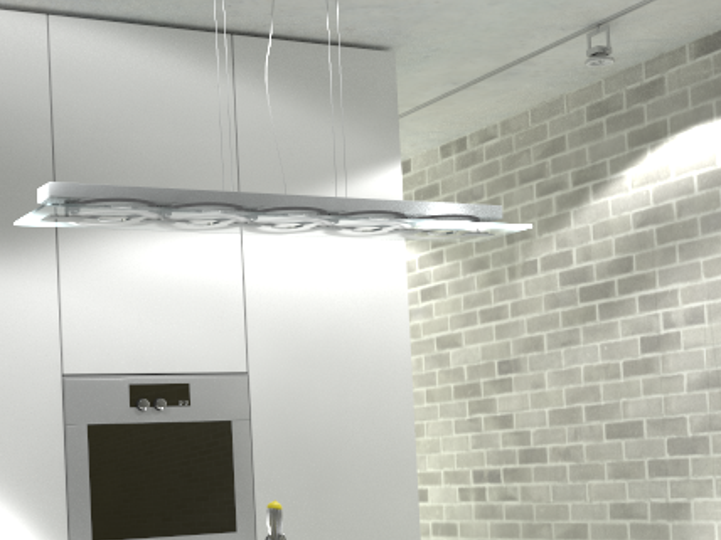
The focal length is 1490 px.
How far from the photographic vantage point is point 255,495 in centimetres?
540

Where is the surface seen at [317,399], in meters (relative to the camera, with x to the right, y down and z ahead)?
(-0.16, 0.49, 5.58)

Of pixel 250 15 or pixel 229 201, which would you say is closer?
pixel 229 201

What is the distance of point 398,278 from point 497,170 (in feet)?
5.32

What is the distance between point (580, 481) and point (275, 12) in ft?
8.36

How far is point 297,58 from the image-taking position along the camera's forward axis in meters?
5.75

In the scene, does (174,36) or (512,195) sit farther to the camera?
(512,195)

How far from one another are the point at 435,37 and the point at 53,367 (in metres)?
1.98

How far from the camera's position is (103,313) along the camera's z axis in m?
5.22

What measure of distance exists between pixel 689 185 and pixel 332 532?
2.02 metres

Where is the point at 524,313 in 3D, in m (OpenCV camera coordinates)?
(0.77, 0.21, 7.04)

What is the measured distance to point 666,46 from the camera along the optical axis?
6.16 metres

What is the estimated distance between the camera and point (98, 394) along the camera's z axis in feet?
16.9

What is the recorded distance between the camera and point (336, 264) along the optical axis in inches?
224

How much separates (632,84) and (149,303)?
237 cm

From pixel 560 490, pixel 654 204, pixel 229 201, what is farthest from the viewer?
pixel 560 490

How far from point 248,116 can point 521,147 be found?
190 centimetres

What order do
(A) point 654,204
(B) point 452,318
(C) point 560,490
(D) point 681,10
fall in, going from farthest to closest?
(B) point 452,318 → (C) point 560,490 → (A) point 654,204 → (D) point 681,10

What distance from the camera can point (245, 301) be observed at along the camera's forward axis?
5.50 meters

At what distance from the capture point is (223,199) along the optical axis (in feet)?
13.5

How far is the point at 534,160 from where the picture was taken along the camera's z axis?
23.0 ft

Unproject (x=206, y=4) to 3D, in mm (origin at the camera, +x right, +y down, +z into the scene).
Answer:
(-540, -926, 5334)

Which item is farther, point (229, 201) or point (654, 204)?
point (654, 204)
